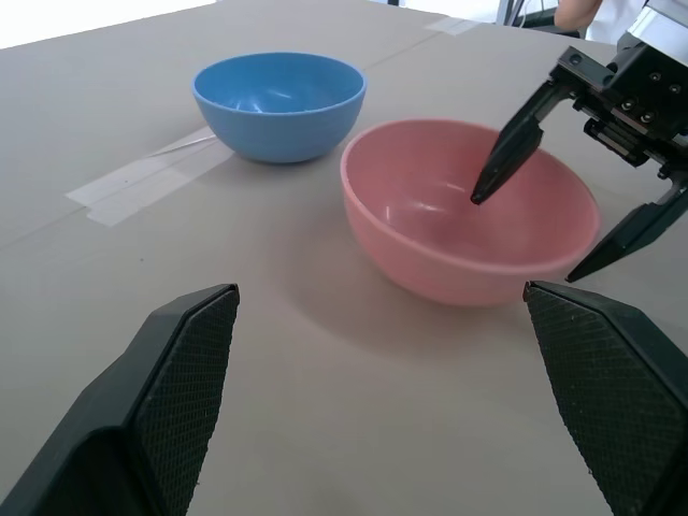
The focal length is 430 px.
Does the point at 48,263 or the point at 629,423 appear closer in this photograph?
the point at 629,423

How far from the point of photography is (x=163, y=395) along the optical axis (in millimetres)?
64

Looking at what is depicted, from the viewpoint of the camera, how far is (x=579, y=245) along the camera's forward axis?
199 mm

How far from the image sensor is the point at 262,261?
0.826 ft

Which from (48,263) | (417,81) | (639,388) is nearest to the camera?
(639,388)

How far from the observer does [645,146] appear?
204mm

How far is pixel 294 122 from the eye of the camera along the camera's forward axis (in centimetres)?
29.4

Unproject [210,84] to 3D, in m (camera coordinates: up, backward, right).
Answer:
(0.146, -0.347, -0.111)

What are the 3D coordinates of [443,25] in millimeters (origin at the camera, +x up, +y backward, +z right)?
(373, -663, 158)

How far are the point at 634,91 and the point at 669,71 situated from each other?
13 mm

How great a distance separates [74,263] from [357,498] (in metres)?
0.211

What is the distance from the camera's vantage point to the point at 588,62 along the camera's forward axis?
202 mm

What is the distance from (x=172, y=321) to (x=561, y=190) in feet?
0.732

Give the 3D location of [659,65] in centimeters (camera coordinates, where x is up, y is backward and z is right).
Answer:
(8.4, -17.9, 13.6)

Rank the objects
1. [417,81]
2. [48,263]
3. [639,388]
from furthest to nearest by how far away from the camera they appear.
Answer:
[417,81] > [48,263] > [639,388]

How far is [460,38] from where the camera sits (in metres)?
0.614

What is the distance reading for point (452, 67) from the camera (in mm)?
517

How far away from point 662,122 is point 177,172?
1.007 ft

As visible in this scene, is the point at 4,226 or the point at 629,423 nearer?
the point at 629,423

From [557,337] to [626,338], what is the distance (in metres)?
0.020

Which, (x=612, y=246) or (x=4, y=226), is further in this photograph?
(x=4, y=226)

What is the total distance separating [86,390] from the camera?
0.062 m
